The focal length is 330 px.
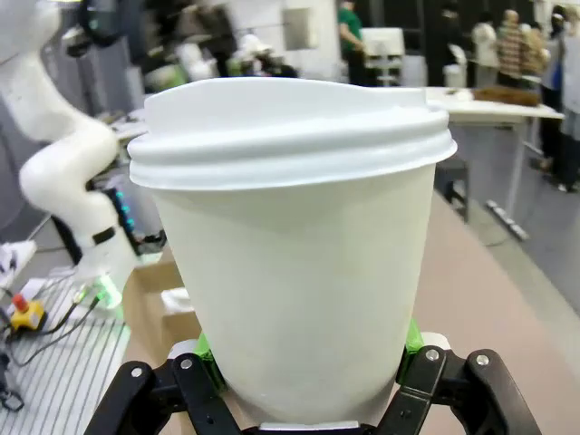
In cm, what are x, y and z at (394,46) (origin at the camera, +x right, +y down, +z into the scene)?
(165.2, -282.1, 452.4)

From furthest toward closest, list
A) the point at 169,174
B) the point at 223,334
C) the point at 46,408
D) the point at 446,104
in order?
the point at 446,104 > the point at 46,408 > the point at 223,334 > the point at 169,174

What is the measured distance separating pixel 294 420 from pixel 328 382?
0.94 inches

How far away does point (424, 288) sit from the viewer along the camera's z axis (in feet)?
1.509

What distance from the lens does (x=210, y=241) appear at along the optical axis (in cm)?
6.6

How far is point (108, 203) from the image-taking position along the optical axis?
0.644 m

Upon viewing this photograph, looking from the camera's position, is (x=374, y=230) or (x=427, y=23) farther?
(x=427, y=23)

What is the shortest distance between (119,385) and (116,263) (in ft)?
2.245

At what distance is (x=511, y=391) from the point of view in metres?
0.068

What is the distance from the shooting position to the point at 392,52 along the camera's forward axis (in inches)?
180.01

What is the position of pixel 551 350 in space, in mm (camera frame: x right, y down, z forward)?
(347, 167, 315)

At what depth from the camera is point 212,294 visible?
2.96 inches

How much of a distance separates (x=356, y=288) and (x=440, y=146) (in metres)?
0.036

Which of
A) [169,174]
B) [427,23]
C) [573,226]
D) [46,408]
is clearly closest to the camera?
[169,174]

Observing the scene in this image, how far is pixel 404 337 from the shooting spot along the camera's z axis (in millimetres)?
94

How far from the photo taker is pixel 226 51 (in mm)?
293

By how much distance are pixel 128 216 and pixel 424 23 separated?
5708 millimetres

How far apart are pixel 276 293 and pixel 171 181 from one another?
3.1 centimetres

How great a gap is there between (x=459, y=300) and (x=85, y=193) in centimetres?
71.0

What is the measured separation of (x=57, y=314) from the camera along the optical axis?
676 millimetres

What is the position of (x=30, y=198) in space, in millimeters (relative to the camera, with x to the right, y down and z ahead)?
(-504, -50, 496)

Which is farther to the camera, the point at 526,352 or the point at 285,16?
the point at 285,16

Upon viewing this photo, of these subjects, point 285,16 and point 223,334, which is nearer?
point 223,334
